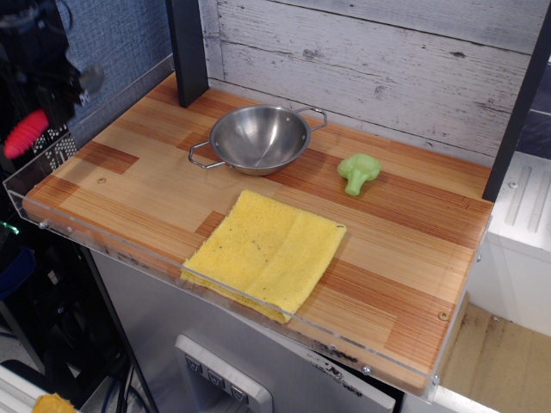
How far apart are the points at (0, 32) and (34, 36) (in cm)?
2.5
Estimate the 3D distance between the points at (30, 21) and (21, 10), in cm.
1.0
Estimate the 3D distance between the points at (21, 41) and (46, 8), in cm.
3.5
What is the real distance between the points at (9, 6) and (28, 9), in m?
0.016
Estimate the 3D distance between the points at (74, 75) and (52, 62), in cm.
2.8
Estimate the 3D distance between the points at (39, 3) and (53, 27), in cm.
2.3
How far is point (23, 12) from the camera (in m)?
0.403
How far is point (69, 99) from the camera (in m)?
0.451
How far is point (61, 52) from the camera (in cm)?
45.1
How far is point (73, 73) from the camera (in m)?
0.433
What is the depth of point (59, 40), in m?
0.450
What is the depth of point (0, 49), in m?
0.451
